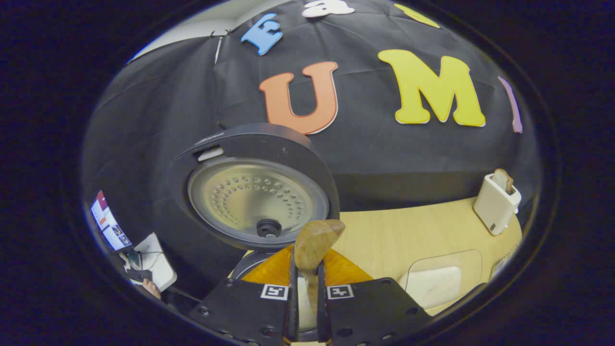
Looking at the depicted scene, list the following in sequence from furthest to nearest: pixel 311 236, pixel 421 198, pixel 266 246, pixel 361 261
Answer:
pixel 421 198
pixel 361 261
pixel 266 246
pixel 311 236

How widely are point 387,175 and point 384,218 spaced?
0.18m

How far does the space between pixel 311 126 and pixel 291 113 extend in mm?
99

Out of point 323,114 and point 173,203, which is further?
point 173,203

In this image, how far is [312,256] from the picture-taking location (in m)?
0.10

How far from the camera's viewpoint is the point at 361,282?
6.9 centimetres

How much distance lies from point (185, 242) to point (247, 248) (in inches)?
35.24

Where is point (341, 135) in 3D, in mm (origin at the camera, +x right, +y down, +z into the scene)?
(131, -205, 512)

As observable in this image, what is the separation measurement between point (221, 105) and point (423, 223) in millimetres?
1080

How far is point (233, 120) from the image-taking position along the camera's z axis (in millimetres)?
662

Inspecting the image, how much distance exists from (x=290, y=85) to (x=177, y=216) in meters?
0.92

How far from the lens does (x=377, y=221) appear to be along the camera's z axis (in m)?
0.50

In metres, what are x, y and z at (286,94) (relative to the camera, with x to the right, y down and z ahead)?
(-0.067, -0.410, 0.512)

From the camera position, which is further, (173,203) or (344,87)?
(173,203)

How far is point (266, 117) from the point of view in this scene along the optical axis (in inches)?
23.37

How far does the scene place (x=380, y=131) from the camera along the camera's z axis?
0.45 meters

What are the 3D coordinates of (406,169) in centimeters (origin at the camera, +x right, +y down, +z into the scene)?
(35.5, -7.2, 46.0)

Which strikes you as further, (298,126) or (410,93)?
(298,126)

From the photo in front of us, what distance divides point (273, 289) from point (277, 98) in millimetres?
666

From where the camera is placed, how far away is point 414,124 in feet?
1.23

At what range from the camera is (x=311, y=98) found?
1.599ft

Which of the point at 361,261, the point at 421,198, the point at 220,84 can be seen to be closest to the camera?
the point at 361,261

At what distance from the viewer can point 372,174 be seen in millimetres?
533
